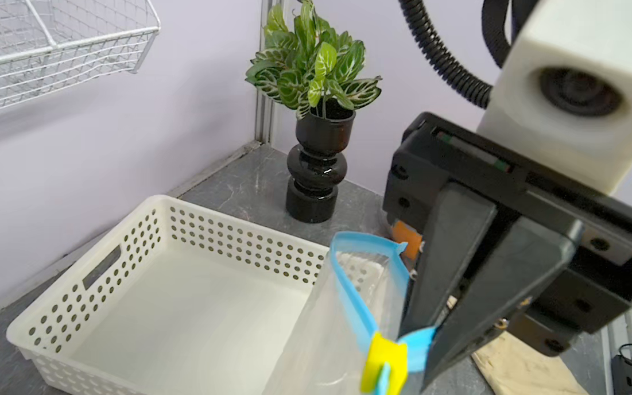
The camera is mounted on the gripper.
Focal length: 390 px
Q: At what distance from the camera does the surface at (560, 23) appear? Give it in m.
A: I'd estimate 0.079 m.
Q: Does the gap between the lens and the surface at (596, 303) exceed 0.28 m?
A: No.
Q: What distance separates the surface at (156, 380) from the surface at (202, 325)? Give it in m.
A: Looks like 0.083 m.
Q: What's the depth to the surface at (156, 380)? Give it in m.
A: I'd estimate 0.410 m.
